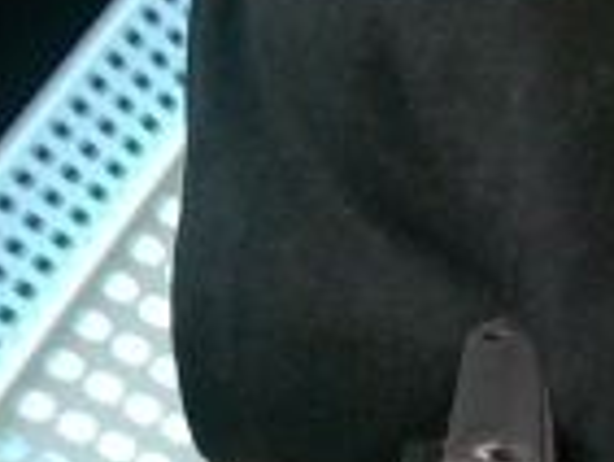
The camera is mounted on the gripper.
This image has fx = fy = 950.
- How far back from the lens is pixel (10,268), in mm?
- about 512 millimeters
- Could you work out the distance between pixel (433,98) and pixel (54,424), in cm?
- about 25.6 centimeters
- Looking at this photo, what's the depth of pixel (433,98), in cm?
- about 10.0 centimeters
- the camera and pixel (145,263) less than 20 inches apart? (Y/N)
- Y
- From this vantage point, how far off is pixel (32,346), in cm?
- about 31.7 centimeters
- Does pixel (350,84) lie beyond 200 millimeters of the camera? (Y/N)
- N
